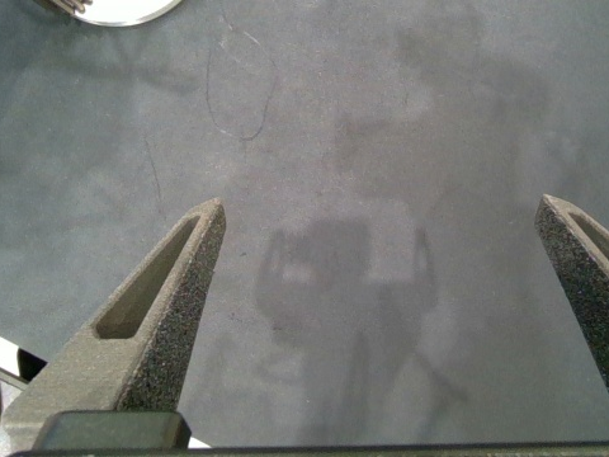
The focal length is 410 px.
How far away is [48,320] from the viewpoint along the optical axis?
12.59 inches

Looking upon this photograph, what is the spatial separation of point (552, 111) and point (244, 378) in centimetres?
29.9

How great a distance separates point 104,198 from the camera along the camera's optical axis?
31.3 cm

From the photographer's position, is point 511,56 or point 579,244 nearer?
point 579,244

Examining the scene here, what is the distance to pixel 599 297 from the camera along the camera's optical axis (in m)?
0.087

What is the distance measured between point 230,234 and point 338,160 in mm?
94

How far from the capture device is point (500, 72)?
28.5 cm

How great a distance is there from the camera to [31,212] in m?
0.318

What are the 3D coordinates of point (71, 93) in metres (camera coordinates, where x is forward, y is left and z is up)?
(0.312, 0.165, 0.097)

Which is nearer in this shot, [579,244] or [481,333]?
[579,244]

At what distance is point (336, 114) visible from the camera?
29.6 cm

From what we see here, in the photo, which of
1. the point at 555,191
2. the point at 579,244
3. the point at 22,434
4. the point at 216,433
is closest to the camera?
the point at 22,434

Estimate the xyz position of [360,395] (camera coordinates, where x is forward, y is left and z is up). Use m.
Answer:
(0.299, -0.042, -0.123)

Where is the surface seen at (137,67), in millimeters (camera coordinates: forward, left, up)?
(307, 118, 115)

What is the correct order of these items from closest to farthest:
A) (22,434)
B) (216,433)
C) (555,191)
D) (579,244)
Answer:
(22,434), (579,244), (555,191), (216,433)

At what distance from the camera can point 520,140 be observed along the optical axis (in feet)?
0.935

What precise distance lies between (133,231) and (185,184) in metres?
0.051

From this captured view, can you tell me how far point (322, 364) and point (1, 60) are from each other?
316mm

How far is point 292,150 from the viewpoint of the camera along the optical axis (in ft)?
0.983

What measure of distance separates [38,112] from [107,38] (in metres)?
0.072

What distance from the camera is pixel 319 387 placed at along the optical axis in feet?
0.990

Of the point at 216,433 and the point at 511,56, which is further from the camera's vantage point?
the point at 216,433

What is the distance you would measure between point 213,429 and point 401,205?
0.215m
